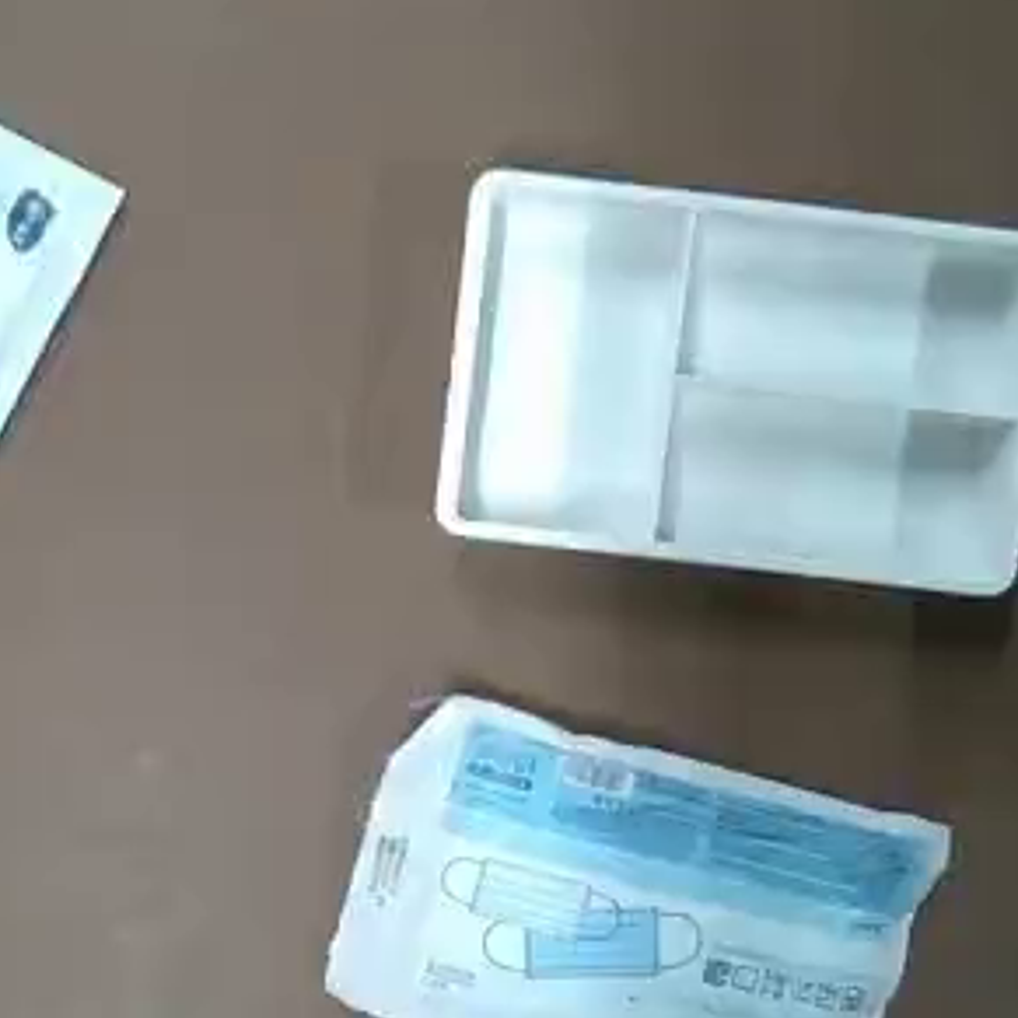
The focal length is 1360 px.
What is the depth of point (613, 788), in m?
0.574
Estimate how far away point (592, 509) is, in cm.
57.1
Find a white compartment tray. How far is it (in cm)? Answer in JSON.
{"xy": [701, 379], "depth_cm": 56.1}
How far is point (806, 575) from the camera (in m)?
0.578
